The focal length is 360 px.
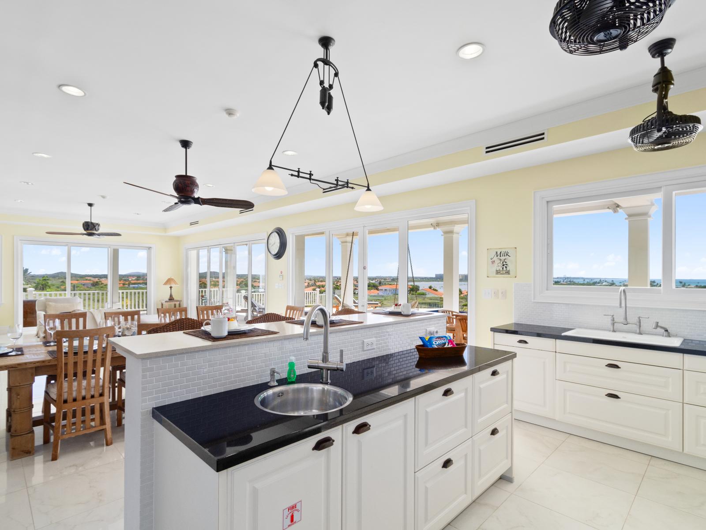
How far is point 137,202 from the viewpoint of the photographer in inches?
263

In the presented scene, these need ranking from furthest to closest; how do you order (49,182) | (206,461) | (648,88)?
(49,182), (648,88), (206,461)

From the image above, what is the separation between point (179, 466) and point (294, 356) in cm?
76

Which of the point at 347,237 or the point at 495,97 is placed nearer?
the point at 495,97

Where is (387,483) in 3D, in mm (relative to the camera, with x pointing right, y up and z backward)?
(154, -971, -1613)

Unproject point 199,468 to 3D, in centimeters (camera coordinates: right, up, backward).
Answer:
(-50, -67, -119)

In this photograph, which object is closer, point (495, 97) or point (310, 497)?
point (310, 497)

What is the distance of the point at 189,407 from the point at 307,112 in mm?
2482

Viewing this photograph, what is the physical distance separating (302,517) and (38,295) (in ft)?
30.8

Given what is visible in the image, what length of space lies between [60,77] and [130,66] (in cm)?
58

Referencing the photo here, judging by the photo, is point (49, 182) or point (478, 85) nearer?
point (478, 85)

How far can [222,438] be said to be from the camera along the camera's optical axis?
1.20 m

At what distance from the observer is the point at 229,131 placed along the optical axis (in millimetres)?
3492

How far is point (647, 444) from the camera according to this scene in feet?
9.20

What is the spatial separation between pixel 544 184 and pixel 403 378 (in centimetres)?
275

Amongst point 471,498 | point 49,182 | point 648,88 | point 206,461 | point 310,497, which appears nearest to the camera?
point 206,461

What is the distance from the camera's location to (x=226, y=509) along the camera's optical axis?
111cm

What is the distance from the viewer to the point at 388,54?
2.28 metres

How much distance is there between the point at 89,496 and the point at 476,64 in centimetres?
373

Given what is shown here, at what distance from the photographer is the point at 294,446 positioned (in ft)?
4.15

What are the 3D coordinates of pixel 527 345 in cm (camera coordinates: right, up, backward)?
(160, -74, -333)

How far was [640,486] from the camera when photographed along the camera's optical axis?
2400mm

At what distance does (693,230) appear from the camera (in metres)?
2.97
